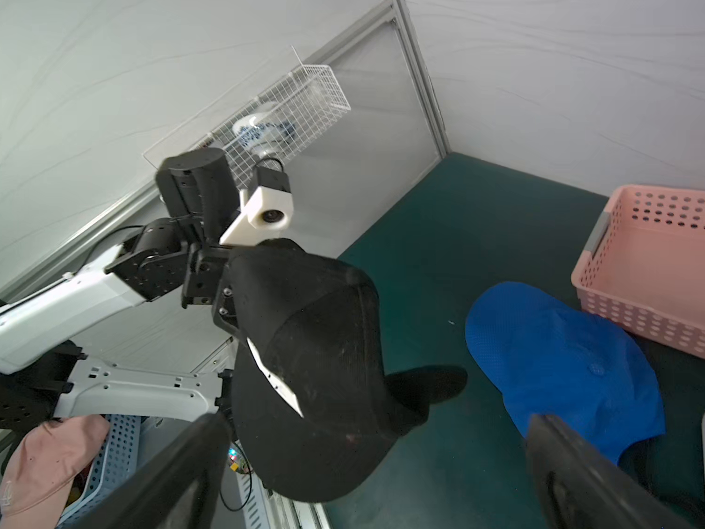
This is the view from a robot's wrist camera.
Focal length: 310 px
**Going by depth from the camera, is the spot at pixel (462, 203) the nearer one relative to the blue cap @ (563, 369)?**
No.

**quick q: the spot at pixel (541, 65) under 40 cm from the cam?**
No.

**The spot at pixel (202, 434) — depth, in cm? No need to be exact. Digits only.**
9

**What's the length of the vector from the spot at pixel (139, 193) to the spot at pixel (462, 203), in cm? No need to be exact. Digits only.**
72

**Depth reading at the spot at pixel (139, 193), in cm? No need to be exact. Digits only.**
64

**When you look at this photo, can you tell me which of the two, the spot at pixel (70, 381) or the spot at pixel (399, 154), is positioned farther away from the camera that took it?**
spot at pixel (399, 154)

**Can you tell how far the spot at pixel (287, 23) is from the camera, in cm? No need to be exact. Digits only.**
63

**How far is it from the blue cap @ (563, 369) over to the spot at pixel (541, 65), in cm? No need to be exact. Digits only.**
50

